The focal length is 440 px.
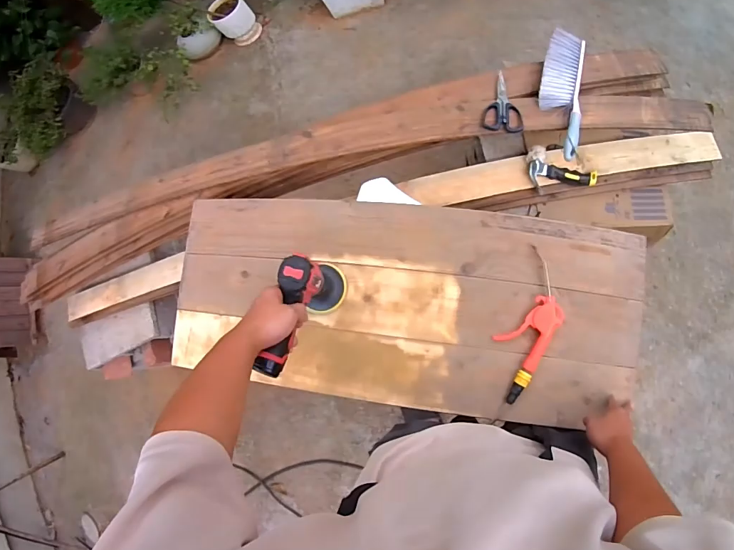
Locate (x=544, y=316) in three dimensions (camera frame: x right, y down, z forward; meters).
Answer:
(0.299, 0.064, 0.694)

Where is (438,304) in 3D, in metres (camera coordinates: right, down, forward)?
(0.126, 0.050, 0.763)

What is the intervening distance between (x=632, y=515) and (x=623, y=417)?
20.9cm

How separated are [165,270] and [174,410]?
2.625ft

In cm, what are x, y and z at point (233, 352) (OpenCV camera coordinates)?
(-16.5, 9.3, 51.8)

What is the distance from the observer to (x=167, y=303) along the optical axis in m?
1.259

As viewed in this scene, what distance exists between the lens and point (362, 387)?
777 millimetres

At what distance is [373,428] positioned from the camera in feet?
4.747

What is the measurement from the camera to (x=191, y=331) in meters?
0.882

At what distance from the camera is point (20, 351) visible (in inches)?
82.08

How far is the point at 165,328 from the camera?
118.9 cm

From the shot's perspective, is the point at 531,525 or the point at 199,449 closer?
the point at 531,525

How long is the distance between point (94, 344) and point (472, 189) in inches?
48.50

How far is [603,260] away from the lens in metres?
0.698

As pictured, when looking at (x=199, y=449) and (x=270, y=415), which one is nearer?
(x=199, y=449)

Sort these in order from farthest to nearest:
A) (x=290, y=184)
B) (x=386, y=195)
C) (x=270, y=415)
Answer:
(x=270, y=415) → (x=290, y=184) → (x=386, y=195)

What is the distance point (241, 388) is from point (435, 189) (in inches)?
24.96

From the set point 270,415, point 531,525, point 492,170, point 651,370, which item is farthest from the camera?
point 270,415

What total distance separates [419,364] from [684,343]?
1.027 meters

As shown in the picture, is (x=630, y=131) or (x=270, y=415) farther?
(x=270, y=415)

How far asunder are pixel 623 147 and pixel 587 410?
1.964 feet

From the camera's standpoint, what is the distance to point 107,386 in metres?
1.779

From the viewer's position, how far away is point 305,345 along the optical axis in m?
0.806
